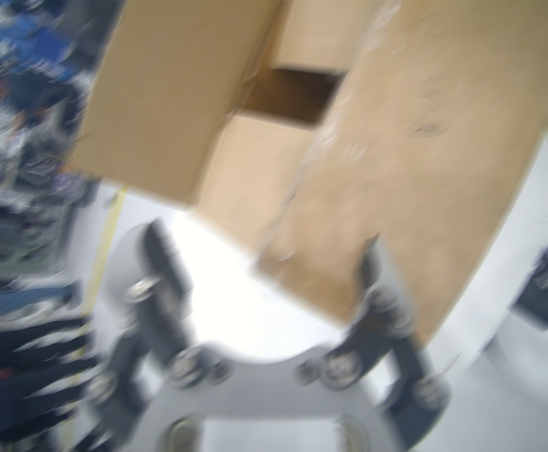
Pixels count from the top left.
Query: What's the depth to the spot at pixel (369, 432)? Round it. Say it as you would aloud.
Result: Five centimetres
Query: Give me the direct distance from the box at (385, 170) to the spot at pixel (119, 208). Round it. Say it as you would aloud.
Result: Two hundred fifty-three centimetres
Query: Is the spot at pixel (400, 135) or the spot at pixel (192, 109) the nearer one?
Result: The spot at pixel (400, 135)
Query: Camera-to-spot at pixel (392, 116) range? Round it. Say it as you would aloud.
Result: Thirteen centimetres
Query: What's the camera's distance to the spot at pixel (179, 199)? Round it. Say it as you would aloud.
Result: Twenty-three centimetres
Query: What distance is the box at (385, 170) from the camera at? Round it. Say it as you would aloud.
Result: Fourteen centimetres
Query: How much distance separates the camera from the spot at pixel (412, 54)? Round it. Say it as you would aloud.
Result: Thirteen centimetres
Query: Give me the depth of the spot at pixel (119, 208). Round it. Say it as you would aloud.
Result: Two hundred eight centimetres
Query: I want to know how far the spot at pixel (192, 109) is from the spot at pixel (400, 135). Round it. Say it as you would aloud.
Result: Nineteen centimetres
